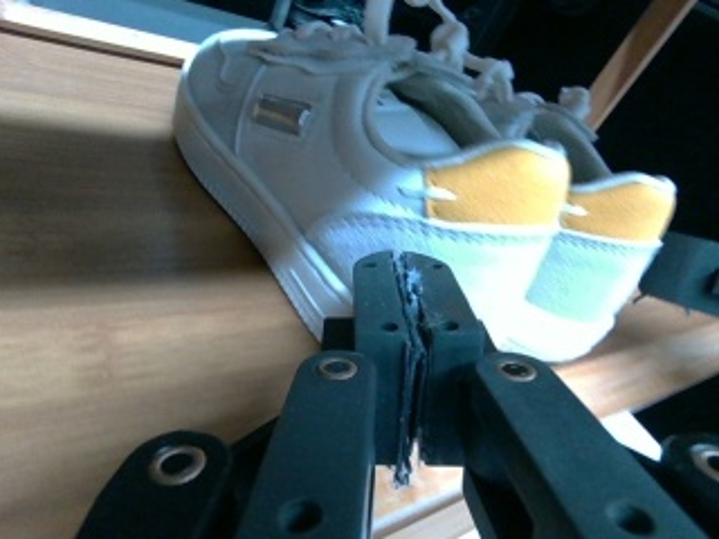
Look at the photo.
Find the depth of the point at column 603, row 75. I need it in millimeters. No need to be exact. 332 millimeters
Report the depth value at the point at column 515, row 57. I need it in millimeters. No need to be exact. 1337 millimeters
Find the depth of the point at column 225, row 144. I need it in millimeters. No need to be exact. 139 millimeters
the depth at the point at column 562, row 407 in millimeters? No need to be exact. 65 millimeters
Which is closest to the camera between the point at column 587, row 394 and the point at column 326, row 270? the point at column 326, row 270
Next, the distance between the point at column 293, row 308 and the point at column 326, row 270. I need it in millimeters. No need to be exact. 19 millimeters
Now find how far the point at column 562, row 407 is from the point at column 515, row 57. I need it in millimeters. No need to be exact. 1463 millimeters
